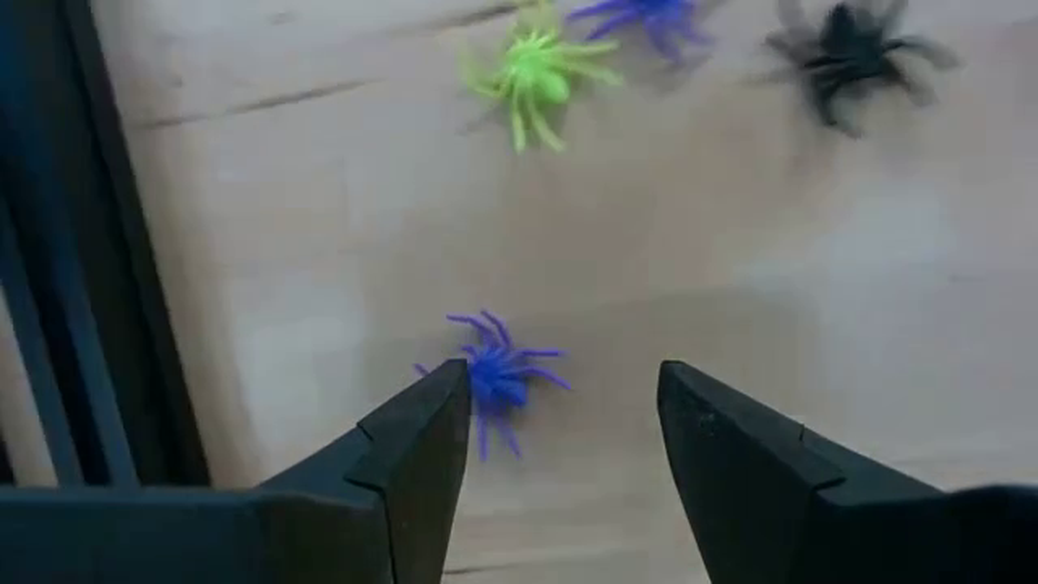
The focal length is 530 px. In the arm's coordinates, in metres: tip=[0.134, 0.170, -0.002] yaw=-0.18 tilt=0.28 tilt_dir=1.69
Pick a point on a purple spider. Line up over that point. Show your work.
Purple spider: at (503, 370)
Where the gripper would land: (571, 373)
Gap right in the image ~ -0.015 m
Gap up in the image ~ 0.001 m
Image right, in the arm's axes = (cos(yaw), sin(yaw)) = (cos(-0.18), sin(-0.18)) = (0.984, -0.179)
Image up, in the arm's axes = (-sin(yaw), cos(yaw)) = (0.179, 0.984)
Move = gap right * image right + gap up * image up = -0.015 * (0.984, -0.179) + 0.001 * (0.179, 0.984) = (-0.015, 0.004) m
Goal = tip + move = (0.134, 0.170) + (-0.015, 0.004) = (0.119, 0.174) m
Length of the move = sqrt((-0.015)**2 + 0.004**2) = 0.016 m
Lined up to begin with (within 0.02 m)? 0.016 < 0.02, so yes
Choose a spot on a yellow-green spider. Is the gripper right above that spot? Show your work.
Yellow-green spider: at (527, 83)
Where the gripper would land: (571, 373)
Gap right in the image ~ -0.009 m
Gap up in the image ~ 0.064 m
Image right, in the arm's axes = (cos(yaw), sin(yaw)) = (cos(-0.18), sin(-0.18)) = (0.984, -0.179)
Image up, in the arm's axes = (-sin(yaw), cos(yaw)) = (0.179, 0.984)
Move = gap right * image right + gap up * image up = -0.009 * (0.984, -0.179) + 0.064 * (0.179, 0.984) = (0.003, 0.065) m
Goal = tip + move = (0.134, 0.170) + (0.003, 0.065) = (0.137, 0.235) m
Length of the move = sqrt(0.003**2 + 0.065**2) = 0.065 m
Lined up (within 0.02 m)? 0.065 >= 0.02, so no
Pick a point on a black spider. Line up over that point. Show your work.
Black spider: at (840, 59)
Where the gripper would land: (571, 373)
Gap right in the image ~ 0.056 m
Gap up in the image ~ 0.067 m
Image right, in the arm's axes = (cos(yaw), sin(yaw)) = (cos(-0.18), sin(-0.18)) = (0.984, -0.179)
Image up, in the arm's axes = (-sin(yaw), cos(yaw)) = (0.179, 0.984)
Move = gap right * image right + gap up * image up = 0.056 * (0.984, -0.179) + 0.067 * (0.179, 0.984) = (0.067, 0.056) m
Goal = tip + move = (0.134, 0.170) + (0.067, 0.056) = (0.201, 0.226) m
Length of the move = sqrt(0.067**2 + 0.056**2) = 0.087 m
Lined up to begin with (within 0.02 m)? 0.087 >= 0.02, so no
